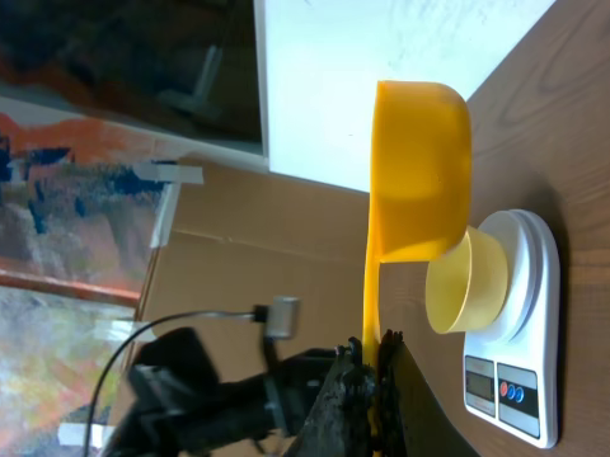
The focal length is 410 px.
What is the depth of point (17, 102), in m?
1.13
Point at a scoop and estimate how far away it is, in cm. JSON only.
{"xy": [422, 135], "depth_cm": 9.8}
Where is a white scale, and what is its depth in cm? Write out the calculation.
Position in the image: (510, 349)
Endpoints: (510, 431), (513, 209)
Size in pixels = √((513 − 510)² + (431 − 209)²) = 222 px
Actual size ≈ 21.3 cm
Distance from the camera = focal length × actual size / size in pixels = 410 × 21.3 / 222 = 39.3 cm
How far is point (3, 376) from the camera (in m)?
1.01
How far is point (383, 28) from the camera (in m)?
0.59
